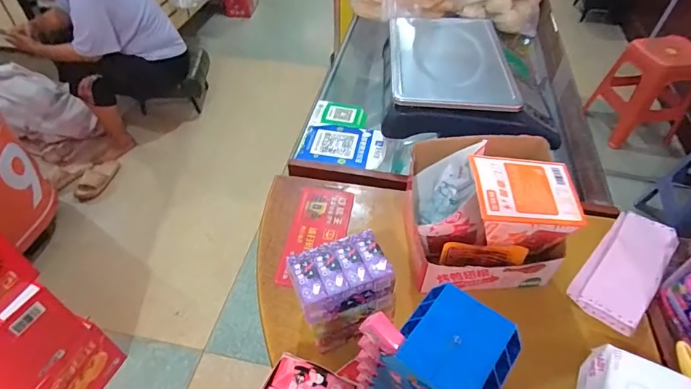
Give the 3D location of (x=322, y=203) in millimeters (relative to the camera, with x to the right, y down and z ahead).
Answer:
(-40, 16, 723)

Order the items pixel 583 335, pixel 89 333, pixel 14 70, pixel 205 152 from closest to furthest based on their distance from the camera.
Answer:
pixel 583 335 < pixel 89 333 < pixel 205 152 < pixel 14 70

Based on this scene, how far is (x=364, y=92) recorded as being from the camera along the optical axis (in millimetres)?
1583

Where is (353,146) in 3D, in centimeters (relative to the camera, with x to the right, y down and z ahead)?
(1.7, -9.8, 83.2)

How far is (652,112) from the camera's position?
2303mm

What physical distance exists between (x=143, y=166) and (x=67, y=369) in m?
1.03

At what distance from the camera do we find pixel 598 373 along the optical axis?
47.7 centimetres

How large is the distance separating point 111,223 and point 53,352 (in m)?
0.78

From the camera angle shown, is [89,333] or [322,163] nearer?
[322,163]

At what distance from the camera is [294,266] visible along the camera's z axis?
0.47 metres

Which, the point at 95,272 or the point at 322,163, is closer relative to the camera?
the point at 322,163

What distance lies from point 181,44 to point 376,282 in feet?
6.69

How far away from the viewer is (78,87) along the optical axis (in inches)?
72.48

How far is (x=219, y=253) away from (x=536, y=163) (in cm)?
142.9

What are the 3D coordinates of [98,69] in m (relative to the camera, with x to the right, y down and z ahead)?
(-1.117, -0.564, 1.849)

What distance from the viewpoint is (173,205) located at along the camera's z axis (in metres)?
1.88

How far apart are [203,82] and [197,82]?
0.05m

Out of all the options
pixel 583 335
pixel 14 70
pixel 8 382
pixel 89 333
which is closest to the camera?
pixel 583 335

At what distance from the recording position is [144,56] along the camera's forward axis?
2007 millimetres

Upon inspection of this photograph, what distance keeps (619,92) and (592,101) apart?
0.15 m

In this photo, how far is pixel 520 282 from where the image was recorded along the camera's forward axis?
1.959ft

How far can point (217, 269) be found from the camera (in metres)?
1.67
